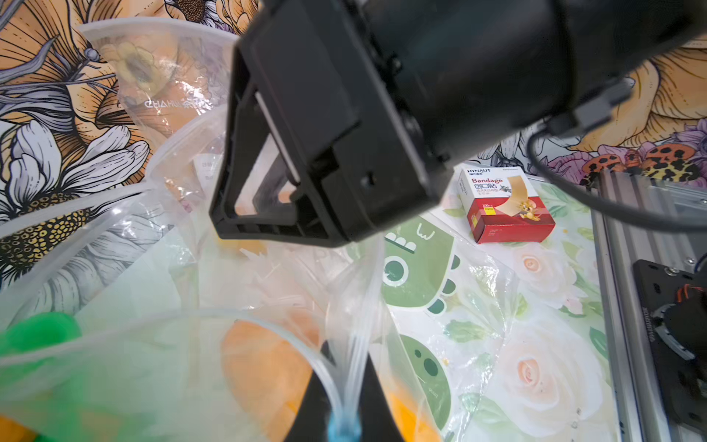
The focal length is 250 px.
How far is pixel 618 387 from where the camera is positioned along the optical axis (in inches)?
11.33

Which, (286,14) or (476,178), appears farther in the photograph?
(476,178)

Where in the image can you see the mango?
(268, 367)

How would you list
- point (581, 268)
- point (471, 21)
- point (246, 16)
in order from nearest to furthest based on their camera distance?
point (471, 21), point (581, 268), point (246, 16)

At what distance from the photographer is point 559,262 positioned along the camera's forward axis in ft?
1.275

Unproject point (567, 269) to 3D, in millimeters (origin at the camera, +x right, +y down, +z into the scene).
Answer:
(340, 80, 380)

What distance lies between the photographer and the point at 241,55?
0.275 feet

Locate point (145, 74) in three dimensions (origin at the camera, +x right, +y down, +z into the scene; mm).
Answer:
(-213, -138, 263)

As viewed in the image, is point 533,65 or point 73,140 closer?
point 533,65

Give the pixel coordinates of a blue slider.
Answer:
(344, 434)

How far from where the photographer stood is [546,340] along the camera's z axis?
12.64 inches

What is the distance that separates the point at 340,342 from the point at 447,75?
0.084 metres

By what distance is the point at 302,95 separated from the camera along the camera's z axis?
0.243 feet

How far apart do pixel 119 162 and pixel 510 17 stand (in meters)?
0.533

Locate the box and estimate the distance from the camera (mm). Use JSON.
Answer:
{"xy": [505, 207], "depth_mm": 408}

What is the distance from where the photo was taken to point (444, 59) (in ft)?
0.214

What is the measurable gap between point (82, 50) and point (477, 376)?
645mm

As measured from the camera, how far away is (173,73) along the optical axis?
0.261m

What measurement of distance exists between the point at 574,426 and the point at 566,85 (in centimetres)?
37.2

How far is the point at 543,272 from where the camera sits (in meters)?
0.379
